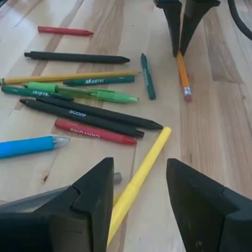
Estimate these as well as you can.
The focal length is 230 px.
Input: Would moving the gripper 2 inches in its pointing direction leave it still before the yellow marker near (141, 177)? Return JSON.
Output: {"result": true}
